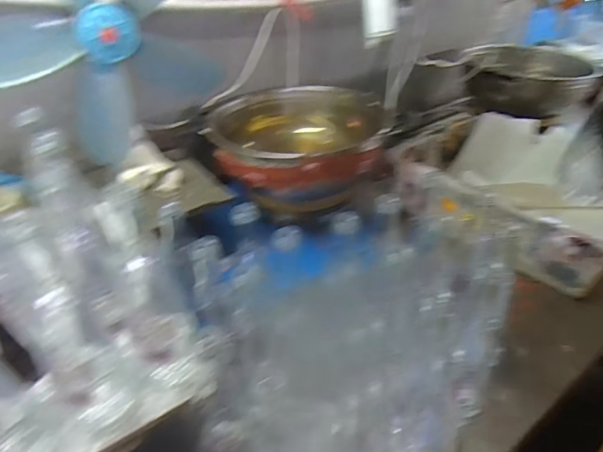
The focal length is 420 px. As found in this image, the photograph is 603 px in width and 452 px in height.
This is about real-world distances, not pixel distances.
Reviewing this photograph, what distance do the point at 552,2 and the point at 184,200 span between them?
912 mm

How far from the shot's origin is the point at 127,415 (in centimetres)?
40.5

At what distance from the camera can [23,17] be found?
24.42 inches

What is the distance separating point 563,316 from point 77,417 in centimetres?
65.7

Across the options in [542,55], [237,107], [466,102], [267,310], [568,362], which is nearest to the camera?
[267,310]

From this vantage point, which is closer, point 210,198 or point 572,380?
point 572,380

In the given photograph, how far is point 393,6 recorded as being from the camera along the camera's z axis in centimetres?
59.5

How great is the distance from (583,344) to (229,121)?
701 millimetres

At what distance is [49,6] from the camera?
62.9 cm

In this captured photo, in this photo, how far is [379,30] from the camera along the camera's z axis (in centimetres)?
61.4

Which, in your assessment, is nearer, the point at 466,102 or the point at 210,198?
the point at 210,198

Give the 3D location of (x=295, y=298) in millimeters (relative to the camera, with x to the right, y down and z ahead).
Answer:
(-7, 87, 509)

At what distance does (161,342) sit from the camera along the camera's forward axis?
39.2cm

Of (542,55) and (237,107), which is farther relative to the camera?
(542,55)

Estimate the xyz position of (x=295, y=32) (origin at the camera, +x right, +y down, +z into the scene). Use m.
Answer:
(-0.011, -0.399, 0.872)

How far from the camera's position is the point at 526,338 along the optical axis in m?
0.61

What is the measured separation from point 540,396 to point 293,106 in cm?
64.2

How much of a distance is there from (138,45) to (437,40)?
86.1 cm

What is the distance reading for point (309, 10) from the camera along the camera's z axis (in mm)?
845

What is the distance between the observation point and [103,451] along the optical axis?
0.38 metres

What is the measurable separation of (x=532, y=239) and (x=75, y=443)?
0.65 metres

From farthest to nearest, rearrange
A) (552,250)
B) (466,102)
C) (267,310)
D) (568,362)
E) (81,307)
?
(466,102) → (552,250) → (568,362) → (267,310) → (81,307)

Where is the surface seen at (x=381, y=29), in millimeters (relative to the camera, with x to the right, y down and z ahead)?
(116, -284, 613)
